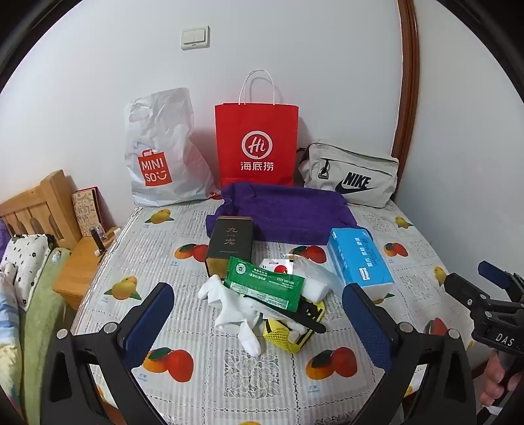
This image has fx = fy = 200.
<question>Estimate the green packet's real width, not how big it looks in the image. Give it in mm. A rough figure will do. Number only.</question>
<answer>48</answer>
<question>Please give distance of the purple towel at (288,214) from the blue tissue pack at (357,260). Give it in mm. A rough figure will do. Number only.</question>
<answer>239</answer>
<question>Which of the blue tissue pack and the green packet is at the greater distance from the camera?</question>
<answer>blue tissue pack</answer>
